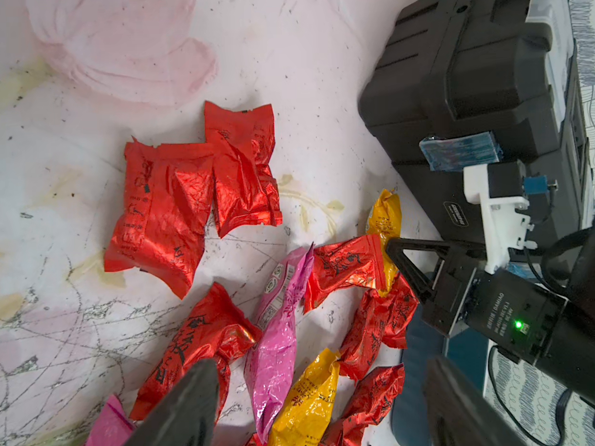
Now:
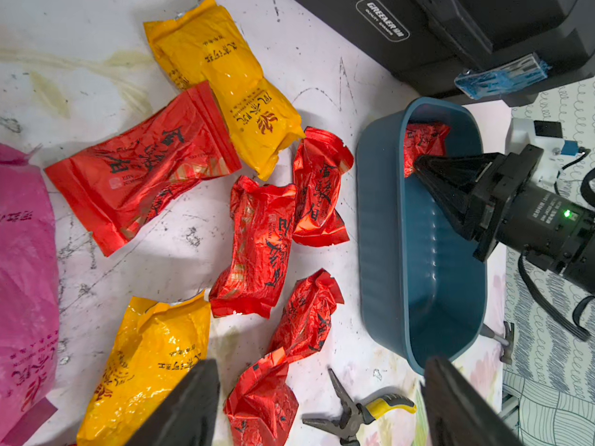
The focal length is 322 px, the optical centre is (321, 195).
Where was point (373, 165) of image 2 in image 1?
hidden
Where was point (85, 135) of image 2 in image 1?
[309, 243]
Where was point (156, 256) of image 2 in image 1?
[314, 323]
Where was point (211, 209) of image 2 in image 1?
[342, 301]
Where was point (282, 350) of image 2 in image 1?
[363, 414]
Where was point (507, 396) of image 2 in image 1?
out of view
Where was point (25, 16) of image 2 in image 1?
[308, 177]
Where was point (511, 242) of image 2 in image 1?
moved
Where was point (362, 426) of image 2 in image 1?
out of view
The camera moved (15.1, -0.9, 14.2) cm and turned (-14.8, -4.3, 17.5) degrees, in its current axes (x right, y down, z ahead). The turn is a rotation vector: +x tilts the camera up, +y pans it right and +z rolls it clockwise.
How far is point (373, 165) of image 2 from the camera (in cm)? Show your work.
Same point in image 1: hidden, so can't triangulate
Estimated depth ≈ 30.2 cm
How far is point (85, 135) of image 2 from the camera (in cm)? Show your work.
Same point in image 1: (309, 243)
Lens distortion: small
Corrected for the turn = (309, 243) rotated by (14.8, 4.3, -17.5) degrees = (335, 158)
Parallax in x = 335 − 85 = 250 px
Pixels from centre = 335 − 321 = 14 px
Depth = (focal length × move right − pixels from centre × move ahead) / parallax = (322 × 15.1 − 14 × 14.2) / 250 = (4862.2 − 198.8) / 250 = 4663.4 / 250 = 18.7 cm
